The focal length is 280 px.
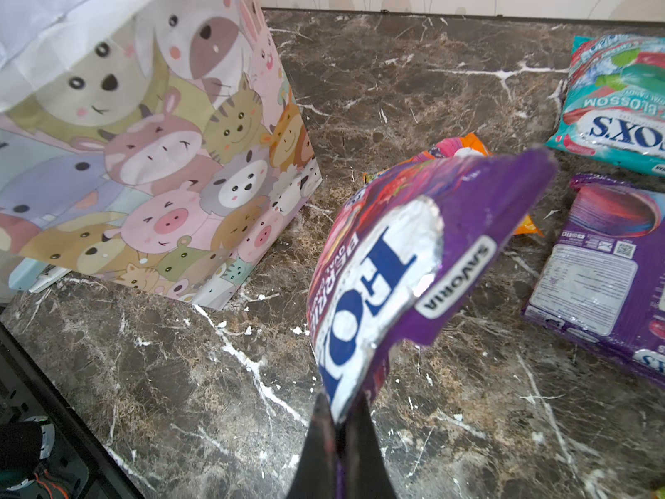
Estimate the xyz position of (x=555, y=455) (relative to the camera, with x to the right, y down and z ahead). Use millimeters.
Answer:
(179, 155, 219)

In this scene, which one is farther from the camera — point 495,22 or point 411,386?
point 495,22

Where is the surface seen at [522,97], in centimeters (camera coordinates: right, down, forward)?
(23.8, -17.8, 33.8)

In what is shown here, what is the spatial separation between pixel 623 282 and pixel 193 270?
1.228 ft

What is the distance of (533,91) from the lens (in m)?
0.337

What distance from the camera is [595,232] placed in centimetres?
23.6

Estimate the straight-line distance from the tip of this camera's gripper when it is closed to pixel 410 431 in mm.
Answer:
205

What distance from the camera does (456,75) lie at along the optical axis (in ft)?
1.245

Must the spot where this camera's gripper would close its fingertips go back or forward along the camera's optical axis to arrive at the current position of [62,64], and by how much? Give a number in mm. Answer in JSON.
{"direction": "forward", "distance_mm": 23}

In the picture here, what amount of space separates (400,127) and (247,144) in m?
0.239

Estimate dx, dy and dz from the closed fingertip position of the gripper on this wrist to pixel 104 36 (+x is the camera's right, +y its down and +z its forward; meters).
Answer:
(-0.098, -0.134, 0.025)

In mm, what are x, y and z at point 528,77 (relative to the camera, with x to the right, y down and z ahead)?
(251, -205, 345)

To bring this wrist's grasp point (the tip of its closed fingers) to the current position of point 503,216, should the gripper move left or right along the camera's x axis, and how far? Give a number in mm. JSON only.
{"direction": "right", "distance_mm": 35}

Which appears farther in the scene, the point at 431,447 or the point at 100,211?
the point at 431,447

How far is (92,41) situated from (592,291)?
13.95 inches

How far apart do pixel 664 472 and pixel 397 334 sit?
0.964 ft

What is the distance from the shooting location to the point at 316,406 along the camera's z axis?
8.5cm

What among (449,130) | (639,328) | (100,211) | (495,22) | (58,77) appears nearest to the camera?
(58,77)

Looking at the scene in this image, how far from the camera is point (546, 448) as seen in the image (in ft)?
0.729

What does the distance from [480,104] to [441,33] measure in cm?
14.7

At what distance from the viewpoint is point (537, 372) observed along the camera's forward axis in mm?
240

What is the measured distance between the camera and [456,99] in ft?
1.200

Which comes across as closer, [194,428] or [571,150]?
[571,150]

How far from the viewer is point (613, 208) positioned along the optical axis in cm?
23.8

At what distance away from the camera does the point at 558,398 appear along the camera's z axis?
0.756ft

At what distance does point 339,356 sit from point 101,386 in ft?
1.459

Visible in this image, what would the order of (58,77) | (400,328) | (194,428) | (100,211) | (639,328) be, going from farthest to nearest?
(194,428)
(639,328)
(100,211)
(58,77)
(400,328)
